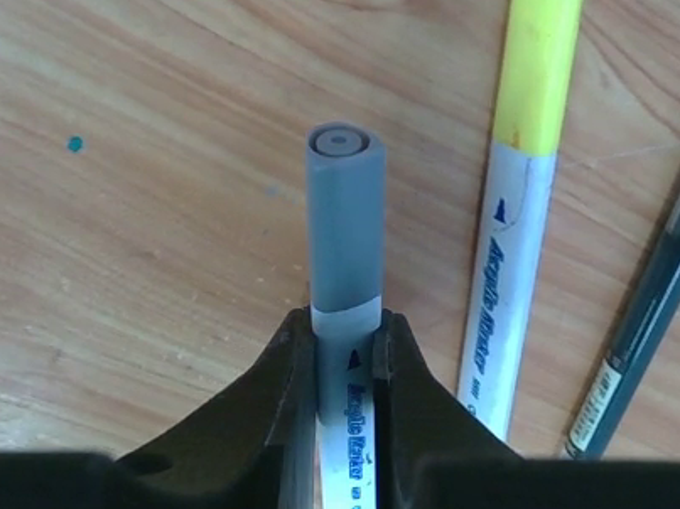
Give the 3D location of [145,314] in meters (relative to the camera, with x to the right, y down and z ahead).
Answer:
(-0.039, 0.012, 0.149)

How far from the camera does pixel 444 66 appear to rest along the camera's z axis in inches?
5.10

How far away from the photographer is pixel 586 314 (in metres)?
0.166

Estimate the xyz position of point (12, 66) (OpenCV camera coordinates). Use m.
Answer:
(-0.053, -0.031, 0.120)

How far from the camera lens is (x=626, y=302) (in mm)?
166

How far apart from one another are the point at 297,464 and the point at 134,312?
64mm

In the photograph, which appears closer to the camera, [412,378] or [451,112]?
[412,378]

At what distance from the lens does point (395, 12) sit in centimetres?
12.3

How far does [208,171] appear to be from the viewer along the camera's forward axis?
0.134 meters

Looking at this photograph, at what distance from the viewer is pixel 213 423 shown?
0.088 m

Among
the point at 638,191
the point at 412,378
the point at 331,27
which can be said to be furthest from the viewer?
the point at 638,191

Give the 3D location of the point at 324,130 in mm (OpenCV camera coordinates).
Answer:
(-2, -19, 110)

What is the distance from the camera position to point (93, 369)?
6.09 inches

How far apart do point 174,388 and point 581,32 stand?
11.0 centimetres

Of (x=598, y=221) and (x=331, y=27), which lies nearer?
(x=331, y=27)

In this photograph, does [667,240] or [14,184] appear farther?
[667,240]

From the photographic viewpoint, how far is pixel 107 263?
0.465 ft

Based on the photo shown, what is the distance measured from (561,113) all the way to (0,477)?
0.113 meters

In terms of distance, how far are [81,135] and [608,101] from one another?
0.321 feet

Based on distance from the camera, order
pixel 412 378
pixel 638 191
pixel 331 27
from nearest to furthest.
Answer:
pixel 412 378
pixel 331 27
pixel 638 191

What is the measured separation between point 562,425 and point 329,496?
0.072 meters

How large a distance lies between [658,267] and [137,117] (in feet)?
0.367

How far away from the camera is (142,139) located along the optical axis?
0.424 ft
